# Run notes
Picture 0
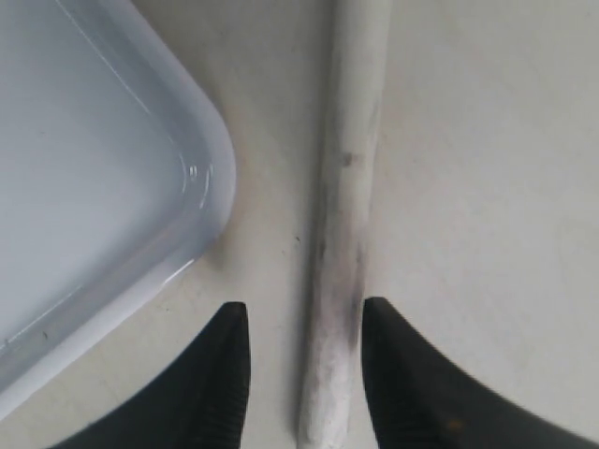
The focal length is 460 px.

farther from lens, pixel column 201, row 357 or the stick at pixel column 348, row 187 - The stick at pixel column 348, row 187.
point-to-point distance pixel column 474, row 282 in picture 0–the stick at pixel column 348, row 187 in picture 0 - 4.3 centimeters.
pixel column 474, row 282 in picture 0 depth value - 12.8 centimeters.
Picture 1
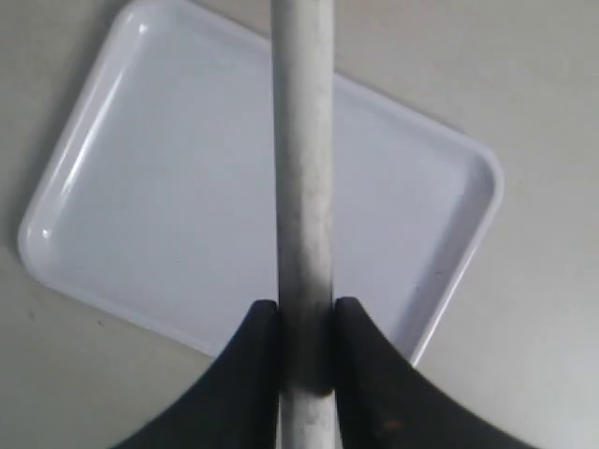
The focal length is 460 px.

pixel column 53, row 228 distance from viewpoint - 28.9 centimeters.
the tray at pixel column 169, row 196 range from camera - 29.0 centimeters.
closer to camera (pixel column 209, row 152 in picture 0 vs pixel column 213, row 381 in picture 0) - Pixel column 213, row 381 in picture 0.
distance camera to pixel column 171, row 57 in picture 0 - 12.4 centimeters.
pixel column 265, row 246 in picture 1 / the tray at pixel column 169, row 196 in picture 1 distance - 6.8 centimeters.
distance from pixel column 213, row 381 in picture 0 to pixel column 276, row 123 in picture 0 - 7.3 centimeters.
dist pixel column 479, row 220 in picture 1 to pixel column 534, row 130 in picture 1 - 6.9 centimeters.
